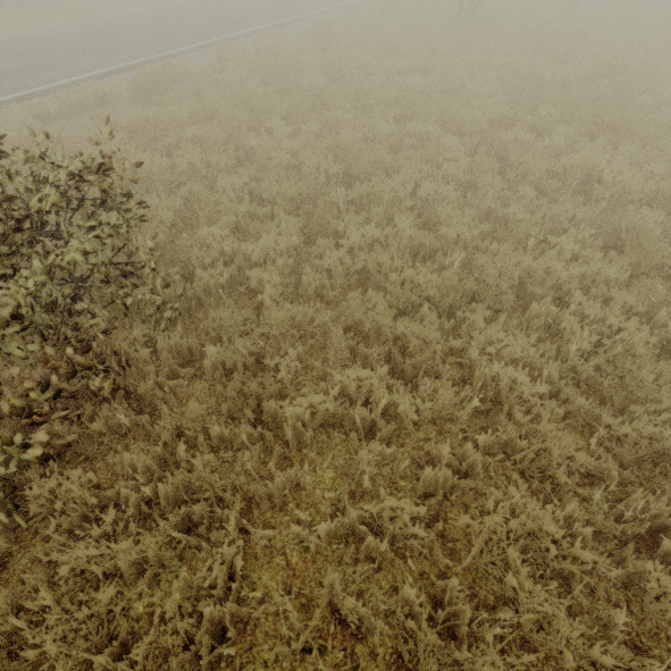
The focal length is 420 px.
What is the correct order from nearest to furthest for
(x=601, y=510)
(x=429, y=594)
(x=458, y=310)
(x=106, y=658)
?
(x=106, y=658) → (x=429, y=594) → (x=601, y=510) → (x=458, y=310)

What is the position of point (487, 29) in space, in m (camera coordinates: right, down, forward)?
(5.17, -10.49, 14.39)

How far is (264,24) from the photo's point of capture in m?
15.8

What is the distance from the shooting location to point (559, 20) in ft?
47.6

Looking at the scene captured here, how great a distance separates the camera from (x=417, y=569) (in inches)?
131

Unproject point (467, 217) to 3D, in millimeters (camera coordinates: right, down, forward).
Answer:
(1861, -1686, 6076)

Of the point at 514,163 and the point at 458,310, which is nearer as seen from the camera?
the point at 458,310

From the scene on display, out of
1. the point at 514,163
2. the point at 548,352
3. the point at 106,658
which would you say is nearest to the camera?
the point at 106,658

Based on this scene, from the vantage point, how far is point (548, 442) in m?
3.51

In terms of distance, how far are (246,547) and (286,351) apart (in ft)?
6.18

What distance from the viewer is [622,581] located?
3349mm

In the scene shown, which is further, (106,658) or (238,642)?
(238,642)

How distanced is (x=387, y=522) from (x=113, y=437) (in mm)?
2431

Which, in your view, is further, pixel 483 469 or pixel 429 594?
pixel 483 469

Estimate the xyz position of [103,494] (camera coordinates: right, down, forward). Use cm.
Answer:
(-190, 129, 340)

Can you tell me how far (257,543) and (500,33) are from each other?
1642cm

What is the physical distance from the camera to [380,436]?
386 centimetres

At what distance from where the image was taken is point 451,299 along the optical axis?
5075 millimetres

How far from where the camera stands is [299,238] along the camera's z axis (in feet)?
18.9

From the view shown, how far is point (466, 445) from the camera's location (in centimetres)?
378

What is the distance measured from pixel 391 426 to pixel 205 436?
1720 mm

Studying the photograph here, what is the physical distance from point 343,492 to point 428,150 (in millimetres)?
6227

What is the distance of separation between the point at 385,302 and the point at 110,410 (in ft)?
10.4
